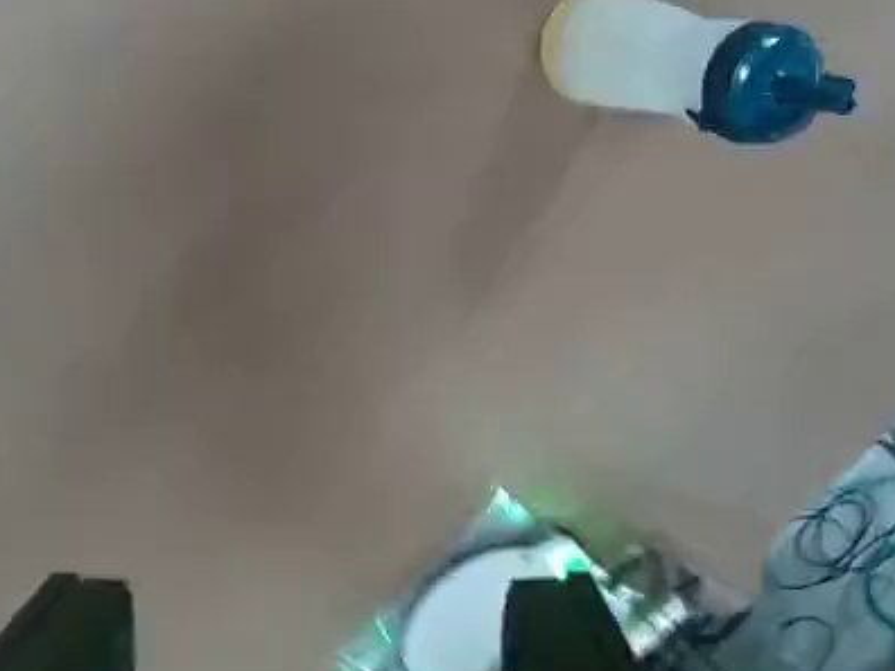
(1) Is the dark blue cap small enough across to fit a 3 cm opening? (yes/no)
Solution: no
